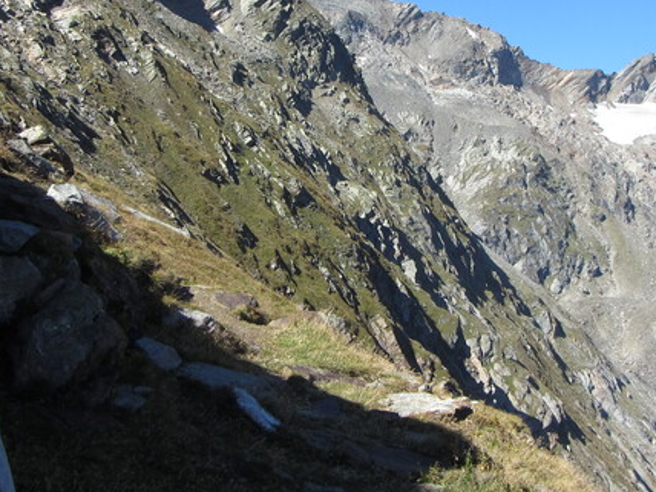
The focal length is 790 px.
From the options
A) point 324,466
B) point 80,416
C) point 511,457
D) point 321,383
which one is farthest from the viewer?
point 321,383

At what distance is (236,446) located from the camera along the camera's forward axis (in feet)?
41.4

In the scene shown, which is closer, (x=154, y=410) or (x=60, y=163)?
(x=154, y=410)

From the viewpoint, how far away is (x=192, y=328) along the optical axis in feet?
59.5

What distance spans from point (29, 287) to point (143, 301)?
586 centimetres

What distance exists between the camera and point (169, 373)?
46.5 feet

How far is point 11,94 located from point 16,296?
66.8 meters

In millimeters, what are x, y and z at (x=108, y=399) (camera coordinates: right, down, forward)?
(-3147, 2155, 11644)

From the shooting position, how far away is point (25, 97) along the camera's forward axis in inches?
3045

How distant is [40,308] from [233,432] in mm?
3790

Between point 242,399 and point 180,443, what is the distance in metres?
2.53

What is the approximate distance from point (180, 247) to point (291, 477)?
18727 millimetres

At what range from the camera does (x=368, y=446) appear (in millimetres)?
14999

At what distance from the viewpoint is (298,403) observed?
16553 mm

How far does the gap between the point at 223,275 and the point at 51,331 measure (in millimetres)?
17723

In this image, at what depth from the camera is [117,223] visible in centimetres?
2580

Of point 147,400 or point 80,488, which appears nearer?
point 80,488

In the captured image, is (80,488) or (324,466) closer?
(80,488)

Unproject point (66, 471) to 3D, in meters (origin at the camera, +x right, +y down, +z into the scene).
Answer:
(-3.00, 2.55, 9.44)

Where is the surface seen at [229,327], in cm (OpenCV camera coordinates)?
(-255, 204, 2072)

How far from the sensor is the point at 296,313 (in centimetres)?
2489

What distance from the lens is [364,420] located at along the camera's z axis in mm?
16484

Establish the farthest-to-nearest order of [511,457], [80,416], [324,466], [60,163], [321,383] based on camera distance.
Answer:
[60,163]
[321,383]
[511,457]
[324,466]
[80,416]
